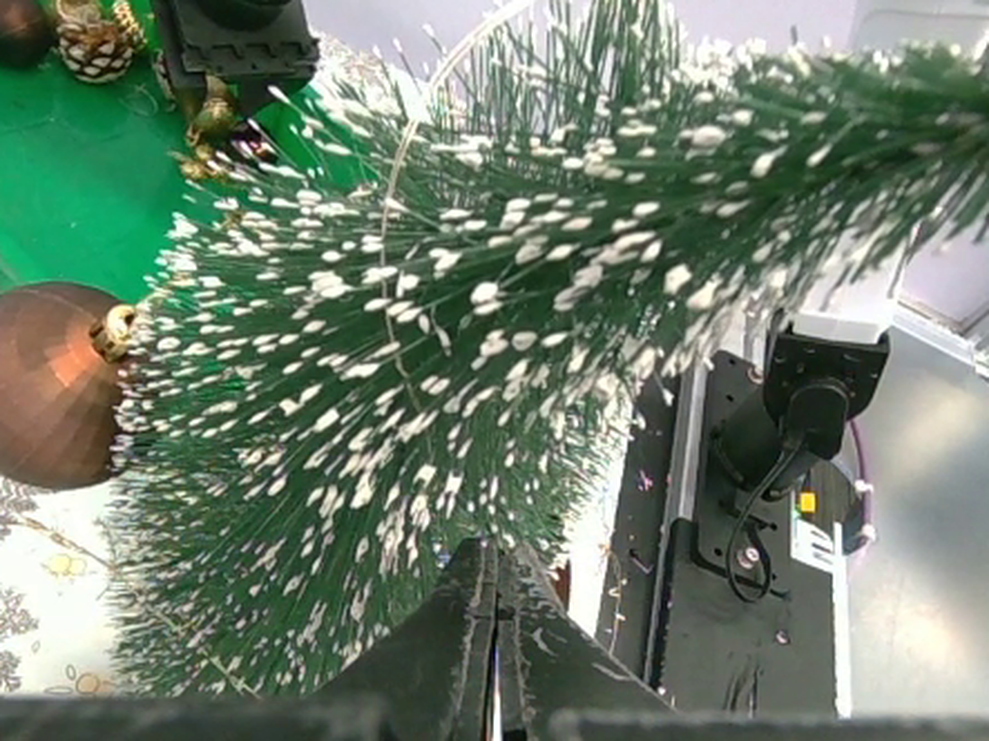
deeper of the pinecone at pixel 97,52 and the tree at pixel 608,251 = the pinecone
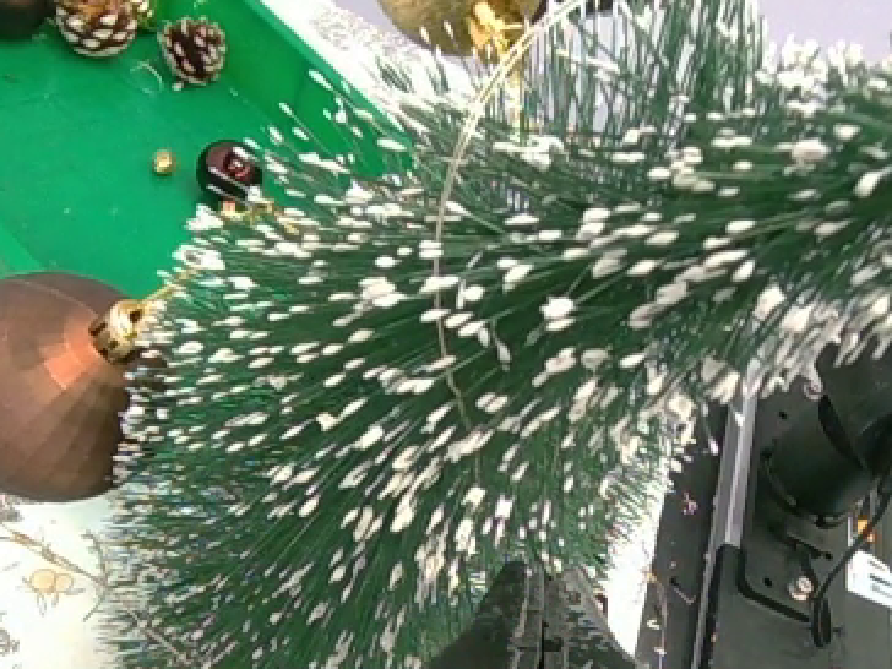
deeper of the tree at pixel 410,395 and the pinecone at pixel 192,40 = the pinecone
